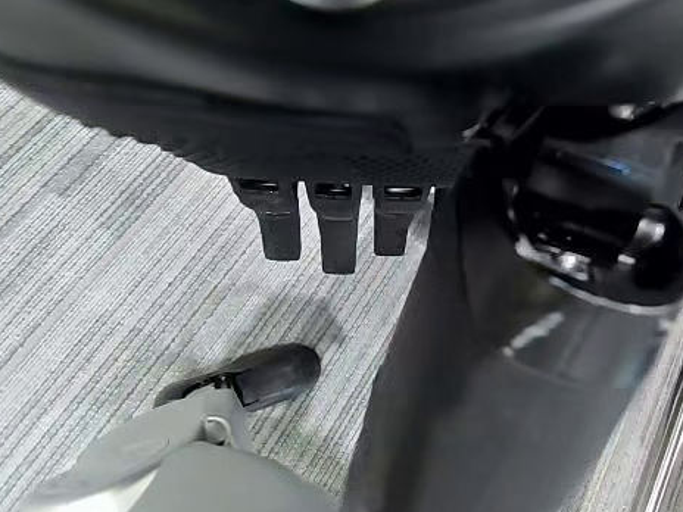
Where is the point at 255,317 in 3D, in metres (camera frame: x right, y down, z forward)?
(-0.110, 0.080, 0.596)

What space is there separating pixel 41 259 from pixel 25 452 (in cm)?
21.9

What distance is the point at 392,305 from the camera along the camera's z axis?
2.039 ft

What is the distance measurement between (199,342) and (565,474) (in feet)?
1.858

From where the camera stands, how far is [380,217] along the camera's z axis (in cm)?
15.3

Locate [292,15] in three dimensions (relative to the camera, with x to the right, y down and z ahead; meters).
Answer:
(-0.005, -0.025, 0.048)

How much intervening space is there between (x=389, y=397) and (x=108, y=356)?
573mm

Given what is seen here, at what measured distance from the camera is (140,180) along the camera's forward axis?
608 mm

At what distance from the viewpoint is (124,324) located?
57.6 cm

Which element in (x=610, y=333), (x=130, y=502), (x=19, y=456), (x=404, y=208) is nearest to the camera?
(x=610, y=333)

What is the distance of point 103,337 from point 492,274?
1.975 feet

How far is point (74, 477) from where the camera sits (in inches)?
9.52

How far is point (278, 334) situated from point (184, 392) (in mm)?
126

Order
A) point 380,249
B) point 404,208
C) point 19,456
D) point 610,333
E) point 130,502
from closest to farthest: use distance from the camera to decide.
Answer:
point 610,333
point 404,208
point 380,249
point 130,502
point 19,456

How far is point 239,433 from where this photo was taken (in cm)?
31.0

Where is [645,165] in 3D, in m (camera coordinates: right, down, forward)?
(0.041, -0.012, 0.056)

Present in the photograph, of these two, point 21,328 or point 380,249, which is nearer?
point 380,249

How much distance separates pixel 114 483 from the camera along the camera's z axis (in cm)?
21.9

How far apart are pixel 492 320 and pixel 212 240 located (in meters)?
0.578

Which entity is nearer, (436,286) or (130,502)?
(436,286)

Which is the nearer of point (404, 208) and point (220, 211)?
point (404, 208)

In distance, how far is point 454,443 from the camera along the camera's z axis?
6.7 centimetres

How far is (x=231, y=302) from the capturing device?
23.44 inches
